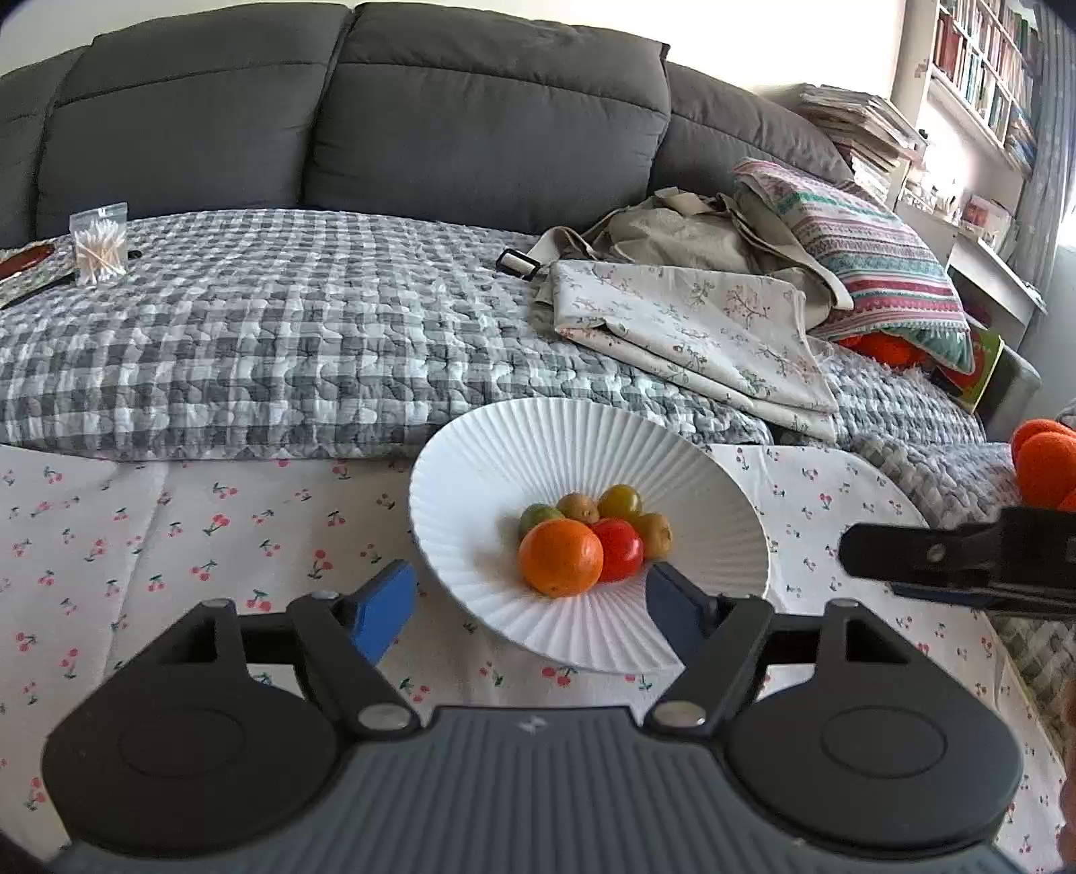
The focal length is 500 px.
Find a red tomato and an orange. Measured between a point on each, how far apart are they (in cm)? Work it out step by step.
Red tomato: at (622, 544), depth ≈ 27.4 cm
Orange: at (558, 557), depth ≈ 24.1 cm
Difference in the image plane ≈ 3.8 cm
Depth difference = 27.4 - 24.1 = 3.3 cm
Straight-line distance = sqrt(difference in the image plane^2 + depth difference^2) = sqrt(3.8^2 + 3.3^2) = 5.0 cm
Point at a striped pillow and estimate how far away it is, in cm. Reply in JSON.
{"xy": [902, 292], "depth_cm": 52.2}
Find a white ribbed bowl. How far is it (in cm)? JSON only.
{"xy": [506, 456], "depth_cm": 32.8}
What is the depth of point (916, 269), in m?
0.539
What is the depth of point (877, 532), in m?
0.128
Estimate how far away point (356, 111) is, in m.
0.631
